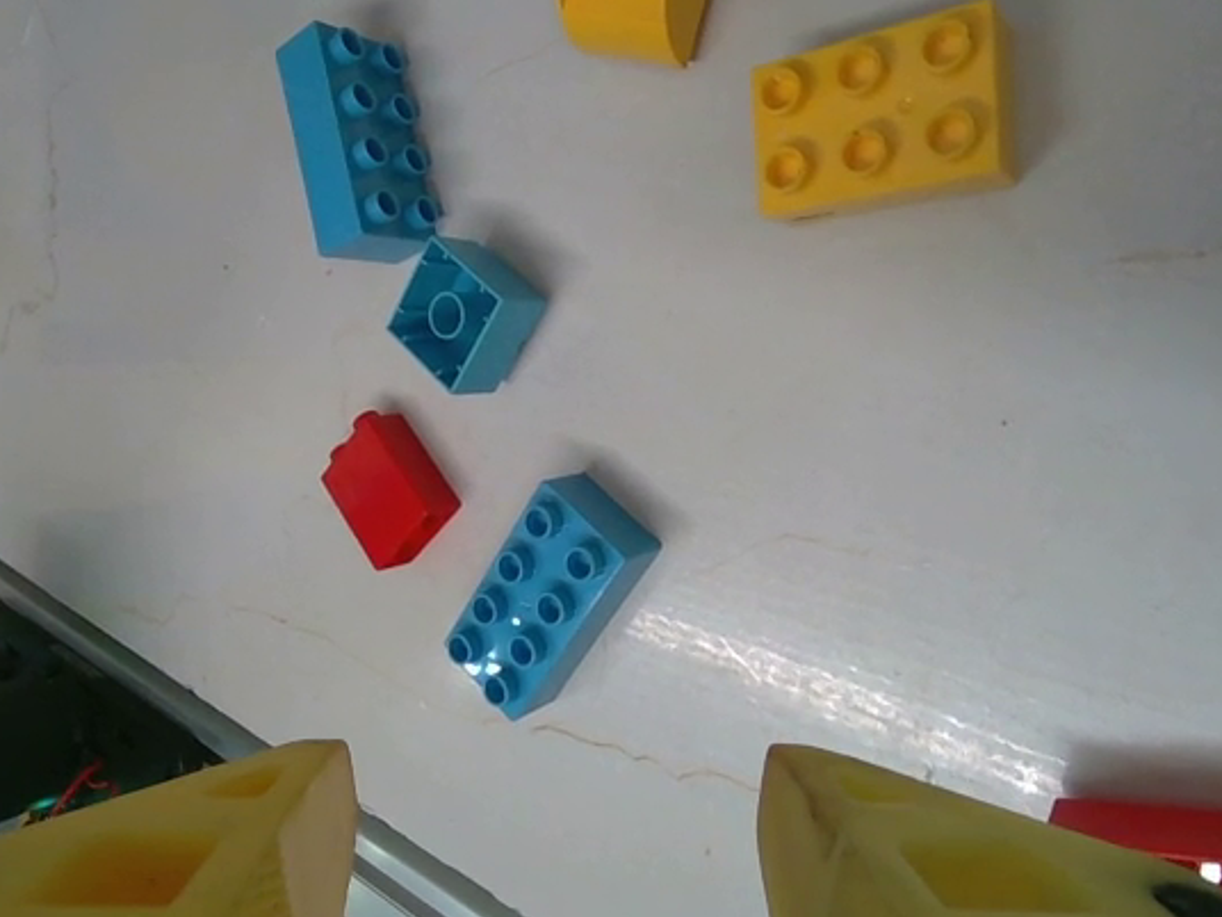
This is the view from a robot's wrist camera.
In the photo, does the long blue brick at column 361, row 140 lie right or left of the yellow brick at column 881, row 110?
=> left
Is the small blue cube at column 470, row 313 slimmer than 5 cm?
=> yes
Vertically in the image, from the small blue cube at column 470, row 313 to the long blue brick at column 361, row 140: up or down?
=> up
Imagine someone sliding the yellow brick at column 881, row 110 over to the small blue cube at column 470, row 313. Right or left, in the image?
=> left
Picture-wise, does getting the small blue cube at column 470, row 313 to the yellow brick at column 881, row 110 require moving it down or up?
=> up
